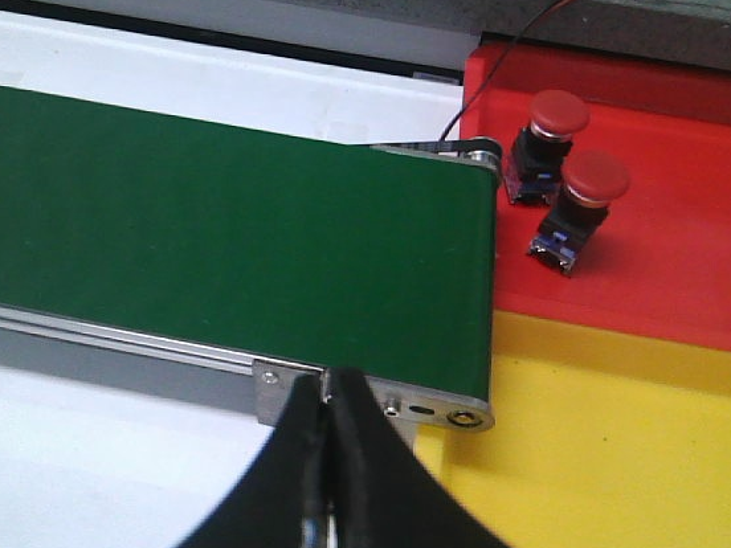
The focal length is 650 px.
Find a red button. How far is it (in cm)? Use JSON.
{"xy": [558, 111], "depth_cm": 40.9}
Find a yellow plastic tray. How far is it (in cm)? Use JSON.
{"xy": [611, 471], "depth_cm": 34.7}
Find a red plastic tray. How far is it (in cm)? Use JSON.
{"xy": [664, 270], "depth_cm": 43.0}
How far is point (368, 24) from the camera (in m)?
0.53
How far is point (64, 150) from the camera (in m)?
0.38
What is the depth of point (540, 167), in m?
0.43
